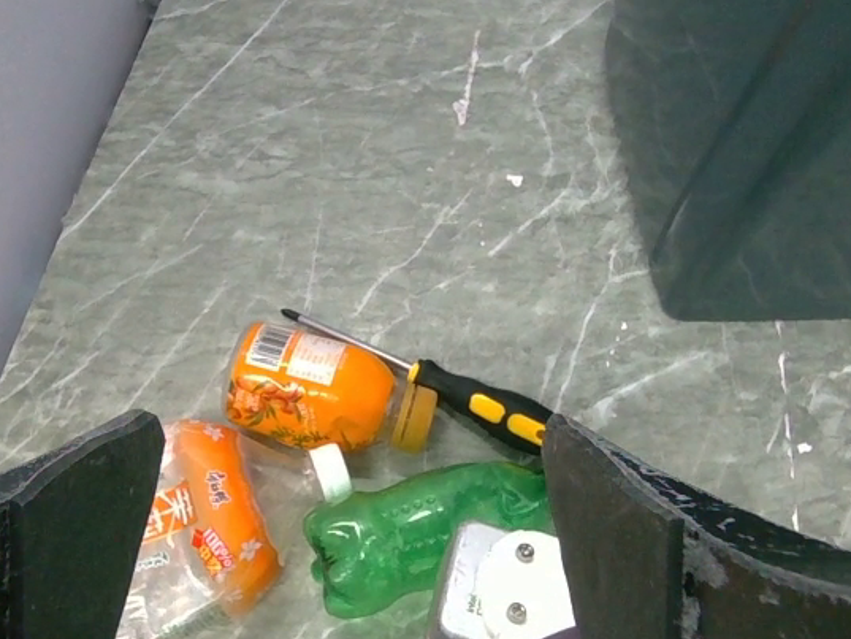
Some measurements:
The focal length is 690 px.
* **the orange bottle @ column 312, row 395 len:** 0.12 meters
* **3D distance between the orange bottle @ column 312, row 395 and the yellow-and-black screwdriver @ column 504, row 411:** 0.11 meters
* **object width the orange bottle @ column 312, row 395:** 0.06 meters
